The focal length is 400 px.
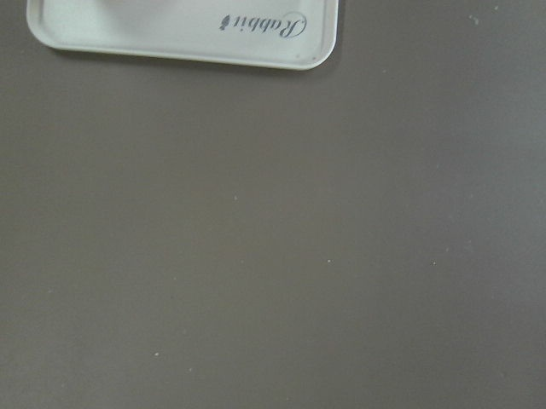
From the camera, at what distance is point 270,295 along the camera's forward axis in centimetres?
40.5

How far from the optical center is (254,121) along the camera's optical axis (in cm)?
40.4

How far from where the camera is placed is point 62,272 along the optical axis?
0.401 m

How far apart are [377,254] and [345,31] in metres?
0.230

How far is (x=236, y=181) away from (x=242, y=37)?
14.5 centimetres

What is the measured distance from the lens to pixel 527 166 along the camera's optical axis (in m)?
0.408

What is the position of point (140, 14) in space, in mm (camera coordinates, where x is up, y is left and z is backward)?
(193, 134, -398)

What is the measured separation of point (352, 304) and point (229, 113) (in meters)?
0.232

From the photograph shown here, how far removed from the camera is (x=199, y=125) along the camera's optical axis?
0.403 meters

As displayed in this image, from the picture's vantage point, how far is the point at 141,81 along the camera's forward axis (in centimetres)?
40.2

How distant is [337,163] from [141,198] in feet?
0.665

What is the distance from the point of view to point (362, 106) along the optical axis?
405 millimetres

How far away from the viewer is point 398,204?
0.406 meters

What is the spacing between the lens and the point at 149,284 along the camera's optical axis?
1.321 feet

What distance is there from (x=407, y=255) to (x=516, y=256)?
113mm

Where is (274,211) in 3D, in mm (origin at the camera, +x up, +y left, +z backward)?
(-5, -1, -404)

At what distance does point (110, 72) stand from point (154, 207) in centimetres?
14.5

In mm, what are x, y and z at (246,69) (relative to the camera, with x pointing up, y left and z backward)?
(140, 28, -404)
